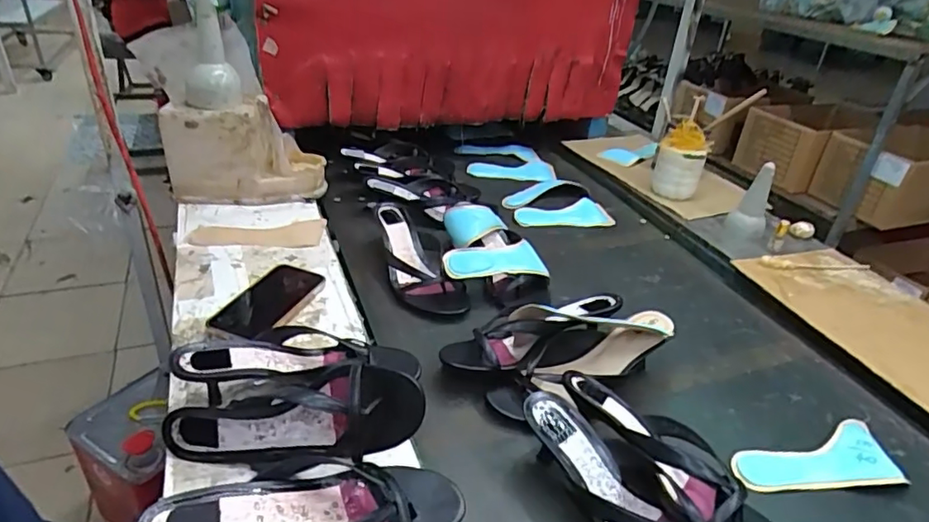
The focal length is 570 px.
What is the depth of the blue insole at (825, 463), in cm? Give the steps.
Edges: (730, 466), (888, 455)
True size ≈ 17.9 cm
Size in the image = √((888 - 730)² + (466 - 455)²) = 158 px
Depth = focal length × true size / size in the image = 570 × 17.9 / 158 = 64.6 cm
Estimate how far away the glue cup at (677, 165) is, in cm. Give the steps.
Edges: (692, 120), (667, 199)
True size ≈ 17.8 cm
Size in the image = √((692 - 667)² + (199 - 120)²) = 83 px
Depth = focal length × true size / size in the image = 570 × 17.8 / 83 = 122.2 cm
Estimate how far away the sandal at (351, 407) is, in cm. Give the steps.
Edges: (163, 420), (426, 408)
True size ≈ 25.2 cm
Size in the image = √((426 - 163)² + (420 - 408)²) = 263 px
Depth = focal length × true size / size in the image = 570 × 25.2 / 263 = 54.6 cm
